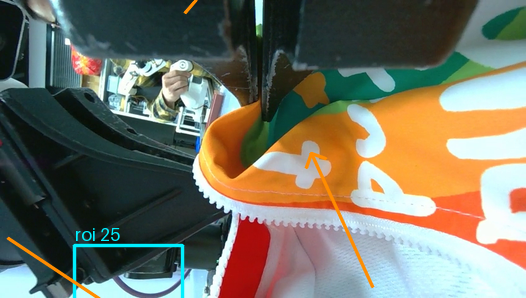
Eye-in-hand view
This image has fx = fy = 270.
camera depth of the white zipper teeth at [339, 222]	9.9 cm
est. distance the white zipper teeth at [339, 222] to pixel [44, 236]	13.5 cm
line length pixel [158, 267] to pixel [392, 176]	31.3 cm
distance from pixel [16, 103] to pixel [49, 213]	5.1 cm
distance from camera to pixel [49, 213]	12.4 cm
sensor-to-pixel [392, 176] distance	9.0 cm
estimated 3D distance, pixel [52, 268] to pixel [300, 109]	13.9 cm
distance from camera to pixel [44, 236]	12.6 cm
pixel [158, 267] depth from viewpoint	32.0 cm
